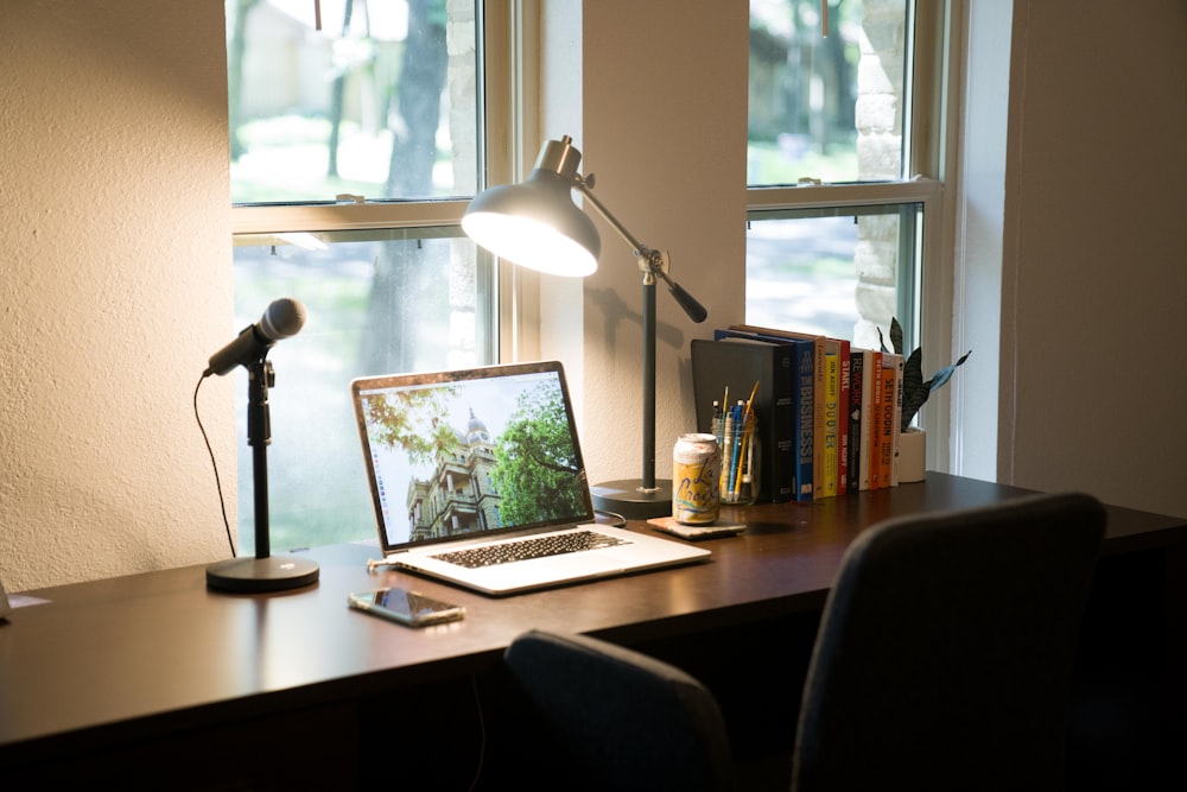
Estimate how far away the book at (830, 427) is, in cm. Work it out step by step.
Edge pixels: (832, 339), (829, 497)
Actual size ≈ 27.3 cm
Size in the image = √((832 − 829)² + (497 − 339)²) = 158 px
Focal length ≈ 1330 px
Depth = focal length × actual size / size in the image = 1330 × 27.3 / 158 = 229.8 cm
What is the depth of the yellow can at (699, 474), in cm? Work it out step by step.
Edge pixels: (697, 433), (695, 525)
Actual size ≈ 14.3 cm
Size in the image = √((697 − 695)² + (525 − 433)²) = 92 px
Depth = focal length × actual size / size in the image = 1330 × 14.3 / 92 = 206.7 cm
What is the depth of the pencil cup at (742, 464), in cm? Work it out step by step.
Edge pixels: (735, 412), (734, 504)
Actual size ≈ 15.4 cm
Size in the image = √((735 − 734)² + (504 − 412)²) = 92 px
Depth = focal length × actual size / size in the image = 1330 × 15.4 / 92 = 222.6 cm
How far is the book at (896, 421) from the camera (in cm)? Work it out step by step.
Edge pixels: (897, 355), (895, 486)
Actual size ≈ 23.5 cm
Size in the image = √((897 − 895)² + (486 − 355)²) = 131 px
Depth = focal length × actual size / size in the image = 1330 × 23.5 / 131 = 238.6 cm
